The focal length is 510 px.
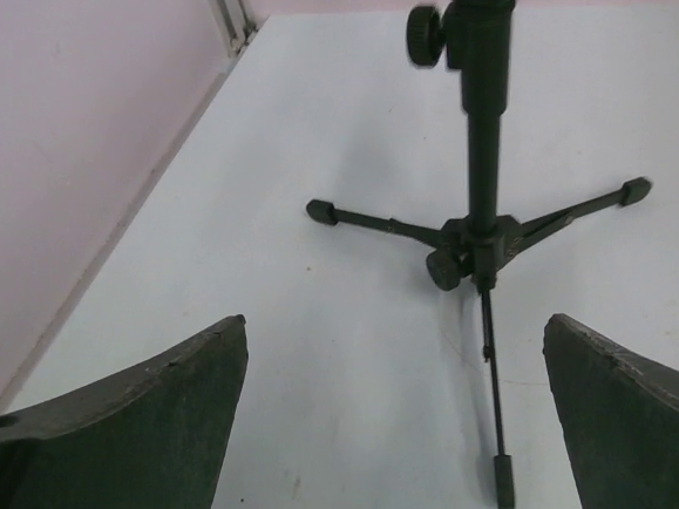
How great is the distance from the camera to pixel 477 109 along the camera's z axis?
19.2 centimetres

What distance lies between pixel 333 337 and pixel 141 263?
5.88 inches

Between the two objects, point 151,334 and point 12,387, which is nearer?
point 151,334

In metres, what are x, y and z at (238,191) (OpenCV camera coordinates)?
(-0.071, -0.045, 0.379)

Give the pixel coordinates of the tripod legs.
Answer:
[497,404]

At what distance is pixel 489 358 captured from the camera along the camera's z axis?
0.237m

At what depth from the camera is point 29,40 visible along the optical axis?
14.48 inches

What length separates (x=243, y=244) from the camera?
0.341 meters

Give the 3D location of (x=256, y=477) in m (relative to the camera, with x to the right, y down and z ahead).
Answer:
(-0.038, 0.104, 0.238)

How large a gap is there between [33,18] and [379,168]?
254 mm

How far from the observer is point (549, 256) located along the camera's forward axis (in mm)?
284

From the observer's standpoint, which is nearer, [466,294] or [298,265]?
[466,294]

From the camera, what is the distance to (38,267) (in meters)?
0.380

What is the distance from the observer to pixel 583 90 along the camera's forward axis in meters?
0.380

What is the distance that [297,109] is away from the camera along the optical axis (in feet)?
1.425

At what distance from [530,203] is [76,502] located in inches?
11.59

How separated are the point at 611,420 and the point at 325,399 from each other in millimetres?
176
